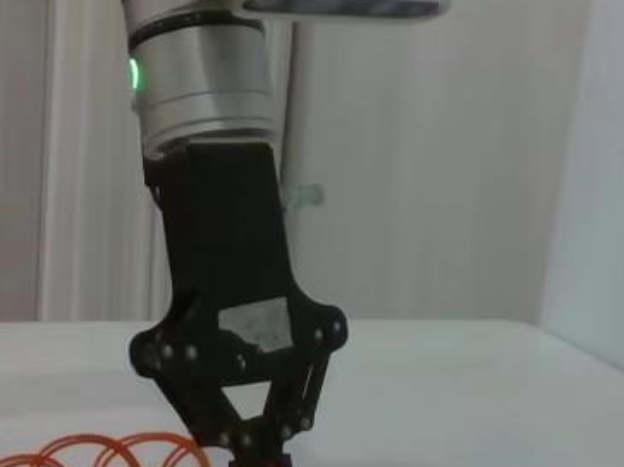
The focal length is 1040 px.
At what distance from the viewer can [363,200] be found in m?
1.626

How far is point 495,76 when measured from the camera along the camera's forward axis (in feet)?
4.067

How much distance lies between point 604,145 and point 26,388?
0.469 metres

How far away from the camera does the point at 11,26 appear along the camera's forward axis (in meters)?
1.822

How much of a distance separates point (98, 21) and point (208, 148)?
142.8cm

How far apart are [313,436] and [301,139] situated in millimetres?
1385

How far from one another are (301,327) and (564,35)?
0.815m

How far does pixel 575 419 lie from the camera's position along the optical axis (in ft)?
2.114

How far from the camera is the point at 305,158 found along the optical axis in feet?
6.245

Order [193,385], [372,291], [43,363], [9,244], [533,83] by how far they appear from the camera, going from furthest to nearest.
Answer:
[9,244] → [372,291] → [533,83] → [43,363] → [193,385]

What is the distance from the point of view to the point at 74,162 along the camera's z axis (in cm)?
175.5

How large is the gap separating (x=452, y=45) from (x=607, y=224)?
600mm

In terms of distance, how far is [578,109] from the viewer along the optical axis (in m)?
0.850

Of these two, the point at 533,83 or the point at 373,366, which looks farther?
the point at 533,83

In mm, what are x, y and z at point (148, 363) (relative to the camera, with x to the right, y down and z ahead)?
(-56, 44, 353)

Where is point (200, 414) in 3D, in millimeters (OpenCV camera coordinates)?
(-39, 63, 358)

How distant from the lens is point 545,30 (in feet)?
3.757

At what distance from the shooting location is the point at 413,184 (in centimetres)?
144.4

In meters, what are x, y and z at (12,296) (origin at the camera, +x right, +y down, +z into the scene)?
(-0.541, 0.114, 1.860)

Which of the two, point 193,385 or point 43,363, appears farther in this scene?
point 43,363

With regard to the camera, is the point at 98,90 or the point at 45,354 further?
the point at 98,90

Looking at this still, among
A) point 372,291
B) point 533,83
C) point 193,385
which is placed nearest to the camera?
point 193,385

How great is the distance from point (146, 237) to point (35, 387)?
1235 millimetres
